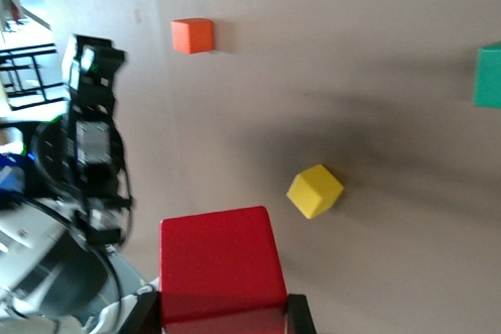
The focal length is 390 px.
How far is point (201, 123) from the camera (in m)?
0.785
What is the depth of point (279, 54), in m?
0.559
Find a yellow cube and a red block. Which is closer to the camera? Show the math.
Yellow cube: at (314, 192), depth ~ 52.7 cm
Red block: at (224, 298), depth ~ 15.3 cm
Depths: 15.3 < 52.7
Closer: red block
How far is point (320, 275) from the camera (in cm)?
65.1
